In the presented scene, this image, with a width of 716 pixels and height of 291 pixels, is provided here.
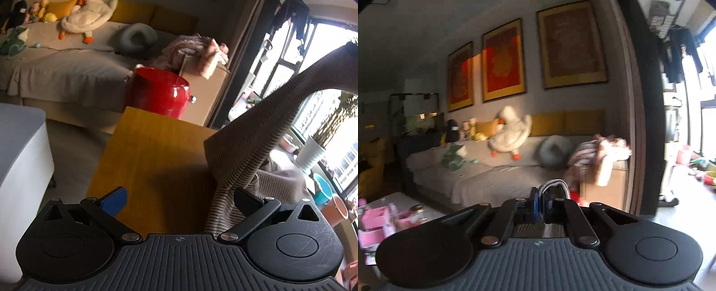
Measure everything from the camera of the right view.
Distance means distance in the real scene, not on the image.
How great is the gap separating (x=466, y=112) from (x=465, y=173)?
3.818 ft

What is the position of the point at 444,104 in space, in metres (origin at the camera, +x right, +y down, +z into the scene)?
(-1.673, -0.841, 2.522)

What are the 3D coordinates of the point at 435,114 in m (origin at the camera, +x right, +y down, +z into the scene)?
(-1.901, -0.701, 2.577)

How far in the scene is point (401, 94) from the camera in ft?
6.80

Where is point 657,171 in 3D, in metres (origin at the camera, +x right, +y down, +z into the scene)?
(0.945, 0.153, 1.082)

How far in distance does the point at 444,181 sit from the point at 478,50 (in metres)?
1.88

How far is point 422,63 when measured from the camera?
2397 mm

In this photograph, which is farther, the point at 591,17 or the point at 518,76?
the point at 518,76

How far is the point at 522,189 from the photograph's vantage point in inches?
44.20

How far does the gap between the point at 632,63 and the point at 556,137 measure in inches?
35.02

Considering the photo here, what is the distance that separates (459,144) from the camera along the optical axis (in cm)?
211.9

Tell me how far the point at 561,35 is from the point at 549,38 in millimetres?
141

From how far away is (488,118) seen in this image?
211.6 cm

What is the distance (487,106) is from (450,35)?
1459 mm

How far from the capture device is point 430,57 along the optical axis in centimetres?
231.7

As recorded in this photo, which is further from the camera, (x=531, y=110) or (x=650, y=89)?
(x=531, y=110)

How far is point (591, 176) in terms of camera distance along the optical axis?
822 mm

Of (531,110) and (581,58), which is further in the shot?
(531,110)

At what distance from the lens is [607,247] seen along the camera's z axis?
0.05 meters

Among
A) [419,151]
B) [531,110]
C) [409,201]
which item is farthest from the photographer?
[419,151]

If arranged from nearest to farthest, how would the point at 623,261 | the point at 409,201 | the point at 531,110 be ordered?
1. the point at 623,261
2. the point at 409,201
3. the point at 531,110

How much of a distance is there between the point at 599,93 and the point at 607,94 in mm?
80

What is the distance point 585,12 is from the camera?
130.5 centimetres
